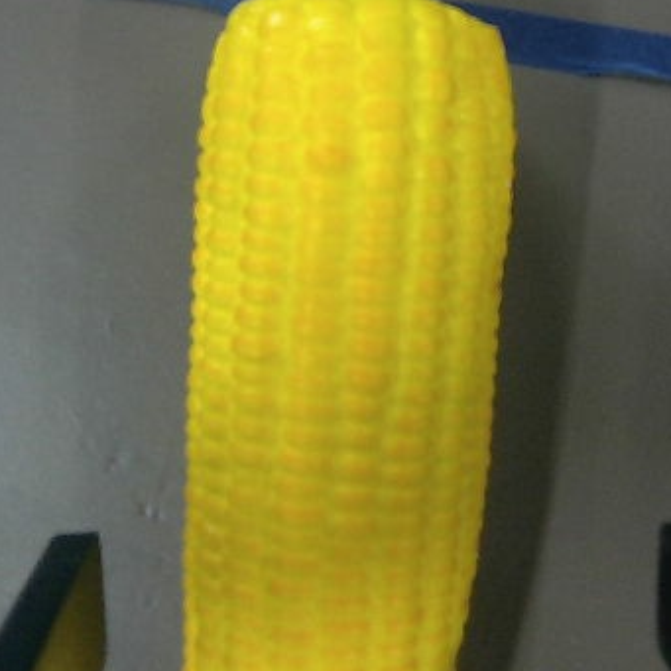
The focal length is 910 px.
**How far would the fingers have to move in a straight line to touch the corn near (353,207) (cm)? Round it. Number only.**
7

